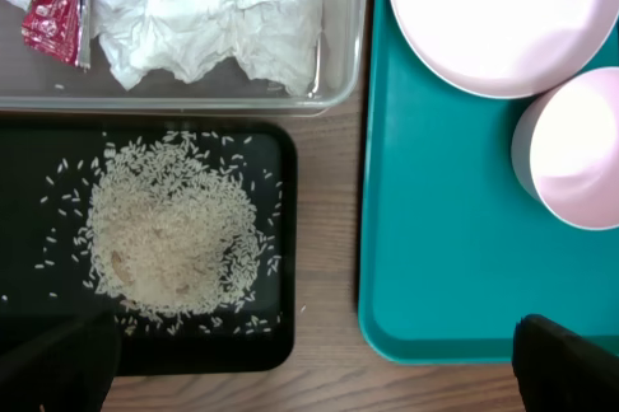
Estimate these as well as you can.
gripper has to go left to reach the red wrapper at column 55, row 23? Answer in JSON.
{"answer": true}

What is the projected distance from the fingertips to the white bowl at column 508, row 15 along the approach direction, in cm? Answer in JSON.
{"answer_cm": 28.2}

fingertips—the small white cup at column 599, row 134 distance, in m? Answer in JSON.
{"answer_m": 0.349}

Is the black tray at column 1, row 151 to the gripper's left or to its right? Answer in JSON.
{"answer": "left"}

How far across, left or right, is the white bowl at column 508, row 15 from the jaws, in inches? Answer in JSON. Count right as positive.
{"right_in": 5.9}

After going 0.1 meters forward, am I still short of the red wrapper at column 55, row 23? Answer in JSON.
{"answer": true}

